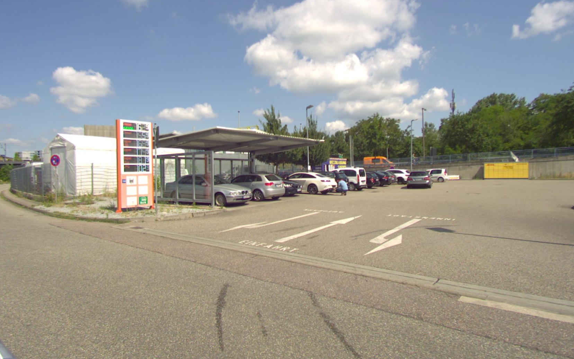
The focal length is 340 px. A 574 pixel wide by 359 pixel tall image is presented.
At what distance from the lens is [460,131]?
47703mm

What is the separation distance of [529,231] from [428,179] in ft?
68.6

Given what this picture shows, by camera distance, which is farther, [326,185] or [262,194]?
[326,185]

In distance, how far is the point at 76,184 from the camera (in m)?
19.6

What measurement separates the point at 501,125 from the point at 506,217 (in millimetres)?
81479

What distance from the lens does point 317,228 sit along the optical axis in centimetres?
958

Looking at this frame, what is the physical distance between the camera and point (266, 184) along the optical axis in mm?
17319

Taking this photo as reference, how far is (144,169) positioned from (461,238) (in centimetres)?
1156

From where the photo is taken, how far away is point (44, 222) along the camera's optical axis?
1185cm

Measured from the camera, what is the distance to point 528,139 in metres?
64.3

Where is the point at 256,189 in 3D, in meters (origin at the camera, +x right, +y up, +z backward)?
(-1.57, -0.49, -17.52)

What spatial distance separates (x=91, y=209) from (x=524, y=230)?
15.7m

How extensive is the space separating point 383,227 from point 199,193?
9.10 metres

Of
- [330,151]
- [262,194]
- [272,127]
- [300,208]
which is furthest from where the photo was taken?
[330,151]

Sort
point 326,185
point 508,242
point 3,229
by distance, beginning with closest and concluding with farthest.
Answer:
1. point 508,242
2. point 3,229
3. point 326,185

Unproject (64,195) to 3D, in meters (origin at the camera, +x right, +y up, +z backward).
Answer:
(-12.54, -0.88, -18.73)

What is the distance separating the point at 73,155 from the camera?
1956 centimetres

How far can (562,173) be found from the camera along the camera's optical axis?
1650 inches

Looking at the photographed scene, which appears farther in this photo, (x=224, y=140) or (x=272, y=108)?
(x=272, y=108)

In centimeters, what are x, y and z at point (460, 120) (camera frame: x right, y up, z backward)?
(2351, 787, -4836)

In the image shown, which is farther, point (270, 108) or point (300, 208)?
point (270, 108)

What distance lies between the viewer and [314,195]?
2197cm

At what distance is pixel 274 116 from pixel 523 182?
2705cm
